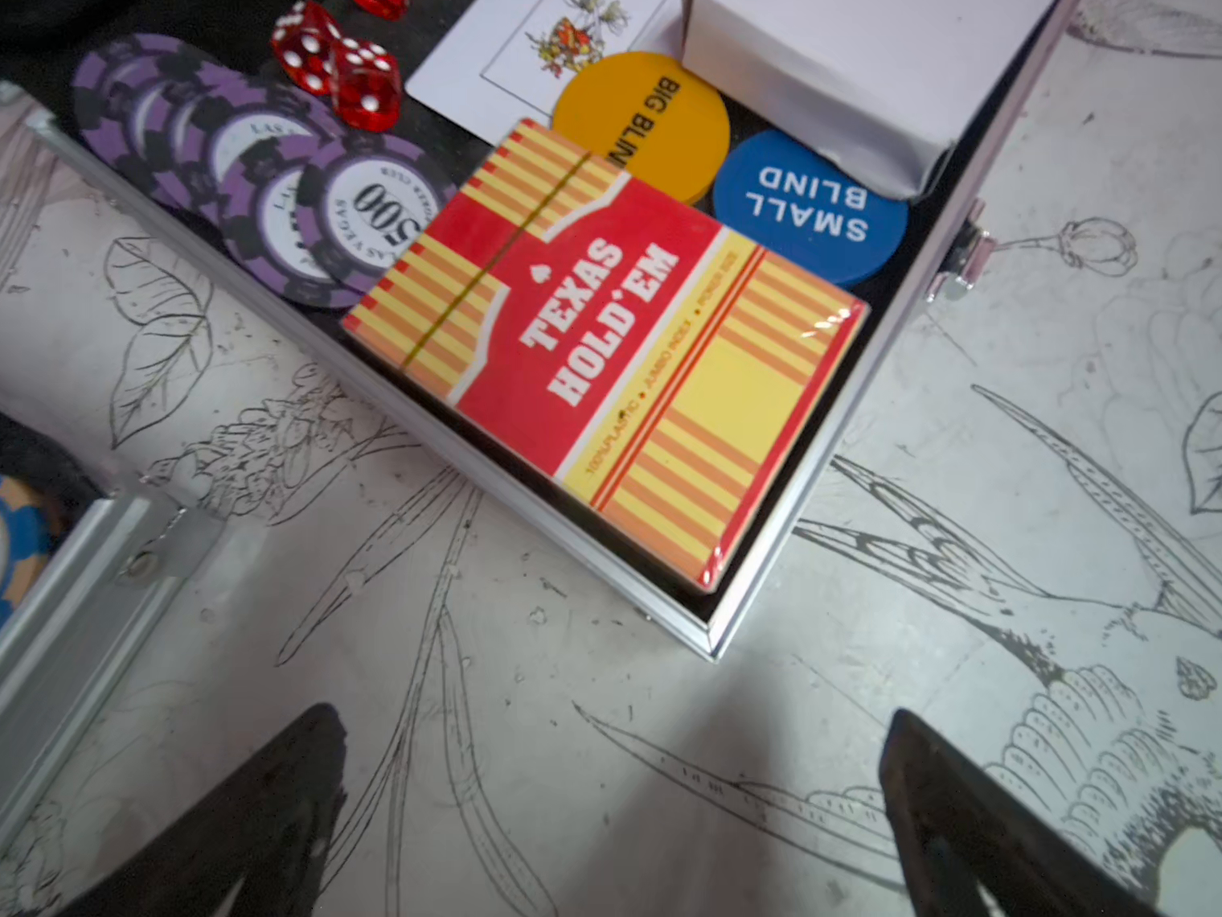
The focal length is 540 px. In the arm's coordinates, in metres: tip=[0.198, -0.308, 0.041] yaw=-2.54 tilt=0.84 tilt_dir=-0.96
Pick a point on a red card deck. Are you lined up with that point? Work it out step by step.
Red card deck: pixel (609, 351)
Where the gripper would land if it went straight down: (617, 719)
Error right in the image ≈ 0.000 m
Error up in the image ≈ 0.067 m
Image right, in the arm's axes = (cos(yaw), sin(yaw)) = (cos(-2.54), sin(-2.54)) = (-0.824, -0.566)
Image up, in the arm's axes = (-sin(yaw), cos(yaw)) = (0.566, -0.824)
Move = error right × image right + error up × image up = 0.000 × (-0.824, -0.566) + 0.067 × (0.566, -0.824) = (0.038, -0.055) m
Goal = tip + move = (0.198, -0.308) + (0.038, -0.055) = (0.236, -0.363) m
Length of the move = √(0.038² + (-0.055)²) = 0.067 m
Lined up (within 0.02 m)? 0.067 ≥ 0.02, so no
